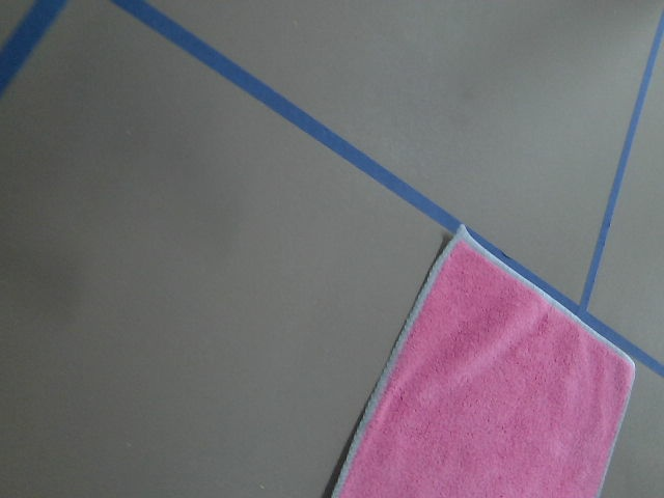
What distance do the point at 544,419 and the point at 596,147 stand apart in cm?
21.7

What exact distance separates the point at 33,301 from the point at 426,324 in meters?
0.207

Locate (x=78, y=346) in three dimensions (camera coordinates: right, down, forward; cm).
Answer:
(-11.0, 4.1, 20.8)

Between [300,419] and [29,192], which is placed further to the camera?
[300,419]

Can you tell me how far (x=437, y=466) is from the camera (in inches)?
11.50

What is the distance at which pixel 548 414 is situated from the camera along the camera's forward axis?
342 millimetres

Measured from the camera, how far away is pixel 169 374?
0.225m

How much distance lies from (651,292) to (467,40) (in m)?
0.273

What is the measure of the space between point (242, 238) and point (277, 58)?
98 mm

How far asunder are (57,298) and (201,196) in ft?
0.253

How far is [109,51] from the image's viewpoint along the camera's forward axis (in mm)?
218

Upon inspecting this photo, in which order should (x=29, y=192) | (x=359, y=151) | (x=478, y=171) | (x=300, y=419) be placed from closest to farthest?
(x=29, y=192) < (x=300, y=419) < (x=359, y=151) < (x=478, y=171)

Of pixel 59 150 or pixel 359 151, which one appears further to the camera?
pixel 359 151

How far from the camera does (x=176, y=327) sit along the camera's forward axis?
22.8 cm

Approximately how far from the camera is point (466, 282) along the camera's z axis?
1.027 feet

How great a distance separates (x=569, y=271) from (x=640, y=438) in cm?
16.8

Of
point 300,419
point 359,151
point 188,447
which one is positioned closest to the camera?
point 188,447

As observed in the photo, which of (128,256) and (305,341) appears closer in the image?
(128,256)

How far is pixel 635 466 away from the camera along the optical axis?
398 millimetres

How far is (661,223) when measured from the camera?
42.8cm

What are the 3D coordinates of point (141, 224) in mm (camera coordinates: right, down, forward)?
(-88, -12, 222)

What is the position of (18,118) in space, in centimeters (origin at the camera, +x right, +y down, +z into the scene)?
(-13.1, -5.5, 20.0)

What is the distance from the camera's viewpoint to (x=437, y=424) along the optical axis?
0.294 metres
